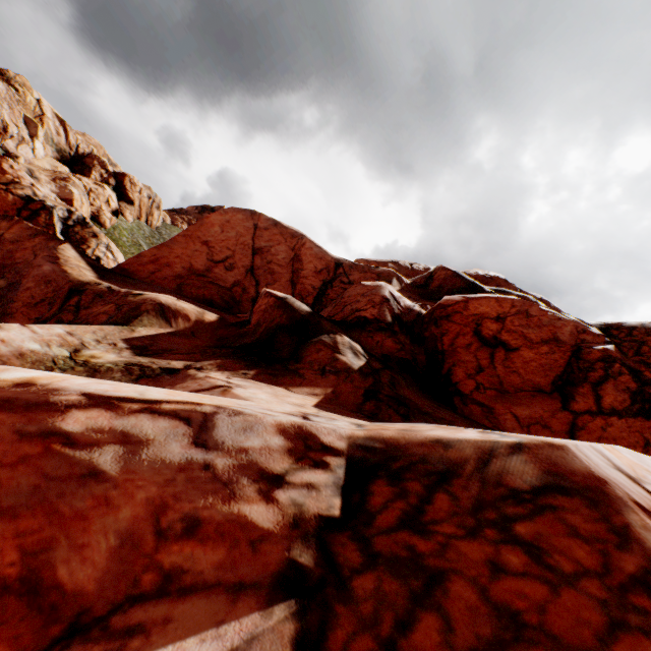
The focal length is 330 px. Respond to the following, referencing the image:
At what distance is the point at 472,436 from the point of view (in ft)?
14.9

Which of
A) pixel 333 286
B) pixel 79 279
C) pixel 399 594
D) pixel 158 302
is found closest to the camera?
pixel 399 594

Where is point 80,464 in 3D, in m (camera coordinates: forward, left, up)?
(3.19, 2.40, -1.36)

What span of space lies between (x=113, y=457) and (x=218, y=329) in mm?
12645

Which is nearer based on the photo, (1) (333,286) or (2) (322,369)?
(2) (322,369)

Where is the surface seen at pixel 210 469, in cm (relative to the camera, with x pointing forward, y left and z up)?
(361, 128, -159)

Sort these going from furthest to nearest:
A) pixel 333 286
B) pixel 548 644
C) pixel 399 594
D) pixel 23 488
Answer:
1. pixel 333 286
2. pixel 23 488
3. pixel 399 594
4. pixel 548 644

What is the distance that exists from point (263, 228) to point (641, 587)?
28.0 meters

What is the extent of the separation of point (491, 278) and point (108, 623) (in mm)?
32696

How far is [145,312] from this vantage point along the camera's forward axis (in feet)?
42.3

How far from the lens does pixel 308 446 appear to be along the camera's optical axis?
4461mm

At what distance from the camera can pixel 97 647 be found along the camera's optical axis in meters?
2.44

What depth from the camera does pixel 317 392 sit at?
9.86 m

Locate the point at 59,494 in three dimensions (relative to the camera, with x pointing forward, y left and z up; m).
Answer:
(3.09, 2.52, -1.61)

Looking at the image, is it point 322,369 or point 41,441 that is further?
point 322,369

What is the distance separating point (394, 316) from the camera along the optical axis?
16.9m

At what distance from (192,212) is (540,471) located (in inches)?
3200

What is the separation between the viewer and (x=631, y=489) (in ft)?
12.2

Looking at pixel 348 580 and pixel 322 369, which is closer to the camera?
pixel 348 580

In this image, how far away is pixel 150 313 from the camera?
13023 millimetres

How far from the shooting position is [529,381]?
1241 cm

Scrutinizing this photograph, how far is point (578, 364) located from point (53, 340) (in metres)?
17.5

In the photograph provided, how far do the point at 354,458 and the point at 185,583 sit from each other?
2.33 meters
